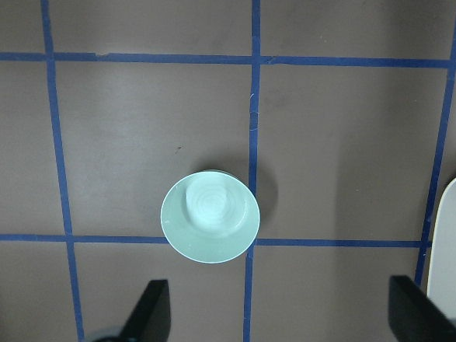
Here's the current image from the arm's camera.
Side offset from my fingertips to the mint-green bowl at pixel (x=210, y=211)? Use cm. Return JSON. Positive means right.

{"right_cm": -6.5}

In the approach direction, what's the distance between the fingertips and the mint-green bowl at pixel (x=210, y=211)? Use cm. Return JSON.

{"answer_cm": 30.8}

